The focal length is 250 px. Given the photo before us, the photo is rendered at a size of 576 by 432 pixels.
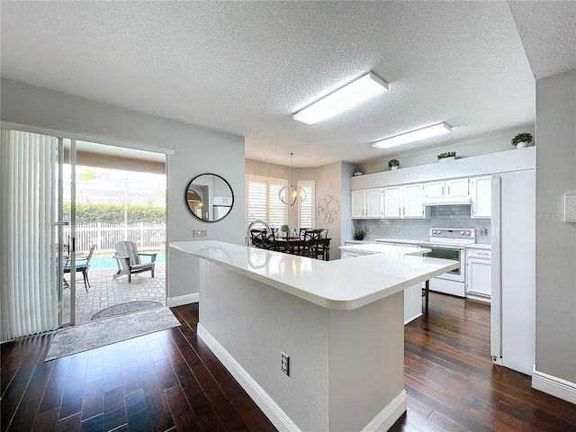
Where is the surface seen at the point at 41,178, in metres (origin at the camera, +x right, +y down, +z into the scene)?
(-2.63, -0.40, 2.63)

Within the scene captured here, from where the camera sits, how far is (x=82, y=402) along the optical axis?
1.67 meters

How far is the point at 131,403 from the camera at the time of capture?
1.66m

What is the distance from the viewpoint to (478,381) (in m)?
1.88

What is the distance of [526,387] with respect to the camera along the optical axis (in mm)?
1803

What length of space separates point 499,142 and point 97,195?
338 inches

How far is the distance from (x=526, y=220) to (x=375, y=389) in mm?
1809

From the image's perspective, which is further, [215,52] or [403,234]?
[403,234]

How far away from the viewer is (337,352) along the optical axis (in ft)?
3.85

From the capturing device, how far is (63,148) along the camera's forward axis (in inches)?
109

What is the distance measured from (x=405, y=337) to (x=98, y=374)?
282 cm

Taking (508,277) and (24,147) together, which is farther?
(24,147)

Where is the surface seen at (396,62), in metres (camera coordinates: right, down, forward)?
(0.93, -1.32, 2.11)

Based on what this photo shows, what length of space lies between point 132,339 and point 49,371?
2.04ft

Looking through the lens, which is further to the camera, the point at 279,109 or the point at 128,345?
the point at 279,109

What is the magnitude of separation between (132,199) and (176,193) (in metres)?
4.16

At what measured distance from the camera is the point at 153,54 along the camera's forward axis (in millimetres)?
2020

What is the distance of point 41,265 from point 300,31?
3.39 metres

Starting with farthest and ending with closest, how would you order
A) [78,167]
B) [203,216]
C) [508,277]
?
1. [78,167]
2. [203,216]
3. [508,277]

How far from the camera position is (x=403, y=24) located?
1.69 meters

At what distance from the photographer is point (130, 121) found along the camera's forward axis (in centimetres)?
313

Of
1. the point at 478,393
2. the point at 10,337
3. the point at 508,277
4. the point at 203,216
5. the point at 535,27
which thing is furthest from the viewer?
the point at 203,216

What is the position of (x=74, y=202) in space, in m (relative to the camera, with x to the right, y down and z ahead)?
(-2.48, -0.16, 2.85)
